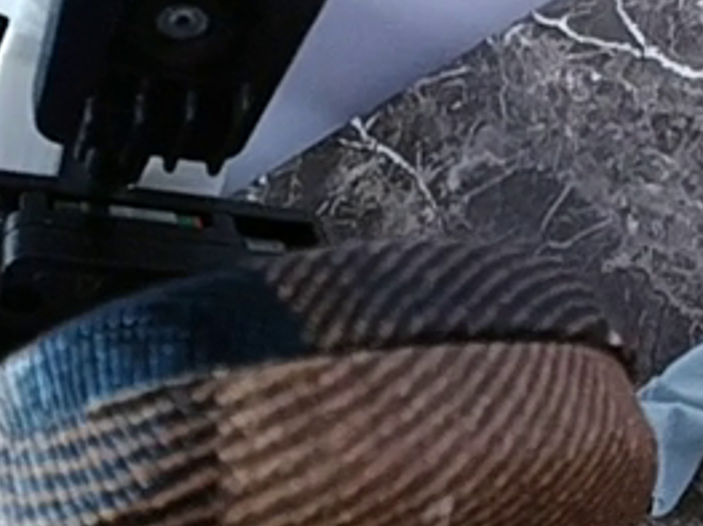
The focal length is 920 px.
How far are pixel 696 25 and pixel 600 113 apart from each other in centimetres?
9.7

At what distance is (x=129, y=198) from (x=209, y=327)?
0.13 metres

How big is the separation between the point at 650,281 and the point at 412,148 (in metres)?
0.24

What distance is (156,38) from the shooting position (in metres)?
0.12

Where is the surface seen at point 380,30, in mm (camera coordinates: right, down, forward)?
(25, -184, 712)

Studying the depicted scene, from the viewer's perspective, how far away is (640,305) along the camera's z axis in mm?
424

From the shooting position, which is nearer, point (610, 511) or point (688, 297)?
point (610, 511)

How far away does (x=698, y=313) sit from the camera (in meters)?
0.40

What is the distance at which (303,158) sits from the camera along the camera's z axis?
69.6 cm

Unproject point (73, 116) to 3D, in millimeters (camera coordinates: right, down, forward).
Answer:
(-43, -23, 137)

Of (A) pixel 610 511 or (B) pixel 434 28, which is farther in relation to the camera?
(B) pixel 434 28

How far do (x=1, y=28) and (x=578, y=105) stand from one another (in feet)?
1.40

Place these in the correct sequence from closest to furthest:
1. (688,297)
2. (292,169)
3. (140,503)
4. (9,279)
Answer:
(140,503), (9,279), (688,297), (292,169)

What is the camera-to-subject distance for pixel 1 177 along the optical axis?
0.17 meters

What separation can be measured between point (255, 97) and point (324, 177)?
1.715ft

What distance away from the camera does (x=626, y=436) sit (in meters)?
0.07

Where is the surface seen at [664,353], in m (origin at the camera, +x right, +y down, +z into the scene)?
(0.141, 0.042, 0.396)

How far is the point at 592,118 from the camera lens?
54.8cm

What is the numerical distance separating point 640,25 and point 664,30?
0.02 metres

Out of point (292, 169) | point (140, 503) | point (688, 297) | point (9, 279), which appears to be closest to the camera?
point (140, 503)

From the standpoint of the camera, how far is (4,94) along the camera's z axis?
16.1 centimetres

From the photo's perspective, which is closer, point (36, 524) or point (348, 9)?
point (36, 524)

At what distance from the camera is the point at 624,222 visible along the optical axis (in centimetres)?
46.9
